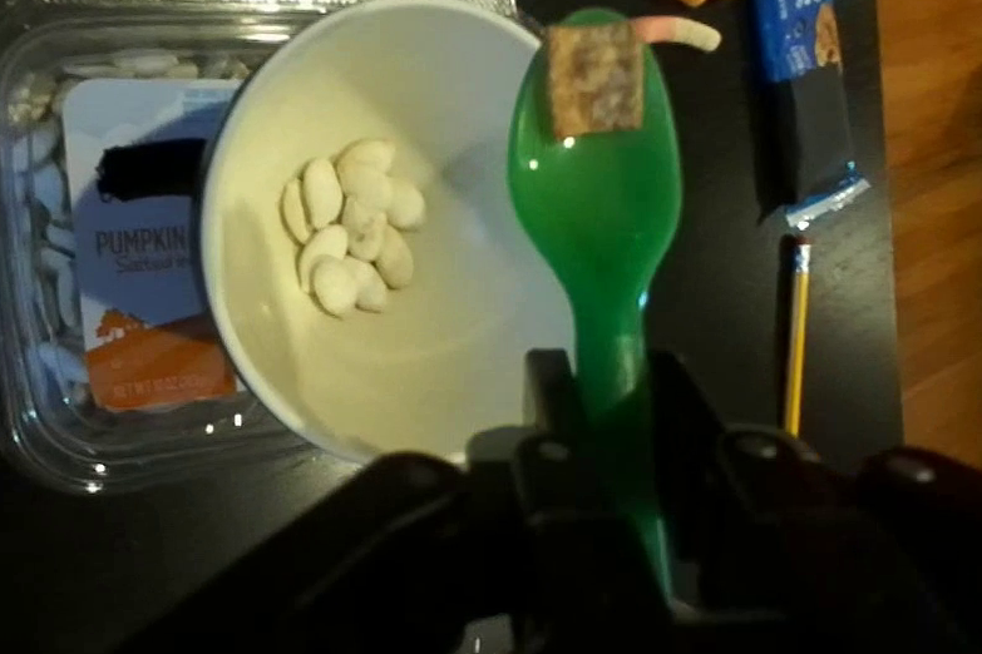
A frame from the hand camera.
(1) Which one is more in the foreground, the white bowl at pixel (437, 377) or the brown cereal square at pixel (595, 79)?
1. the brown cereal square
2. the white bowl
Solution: 1. the brown cereal square
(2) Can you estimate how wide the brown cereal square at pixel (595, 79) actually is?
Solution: 1.7 centimetres
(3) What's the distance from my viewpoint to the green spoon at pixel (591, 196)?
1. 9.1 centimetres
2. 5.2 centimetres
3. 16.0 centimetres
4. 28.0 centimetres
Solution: 3. 16.0 centimetres
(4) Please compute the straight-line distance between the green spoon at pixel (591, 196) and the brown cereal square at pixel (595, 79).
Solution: 2.1 centimetres
